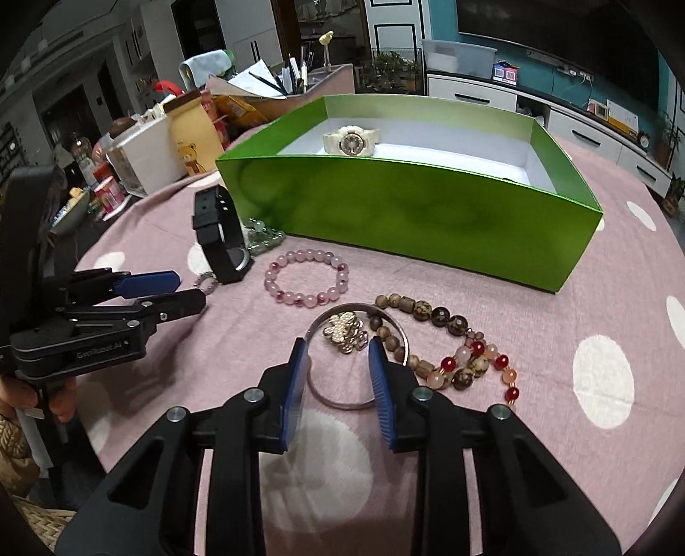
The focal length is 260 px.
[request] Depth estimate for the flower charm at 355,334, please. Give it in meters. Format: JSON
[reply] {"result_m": 0.145}
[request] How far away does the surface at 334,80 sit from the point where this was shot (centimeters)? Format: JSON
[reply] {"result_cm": 39.8}
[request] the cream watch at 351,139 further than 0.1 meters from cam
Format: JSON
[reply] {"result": true}
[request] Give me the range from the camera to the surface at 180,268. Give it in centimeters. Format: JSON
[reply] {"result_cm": 21.5}
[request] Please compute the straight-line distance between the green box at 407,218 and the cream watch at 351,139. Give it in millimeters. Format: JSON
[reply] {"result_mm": 169}
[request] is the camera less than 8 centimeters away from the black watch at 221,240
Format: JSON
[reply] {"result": false}
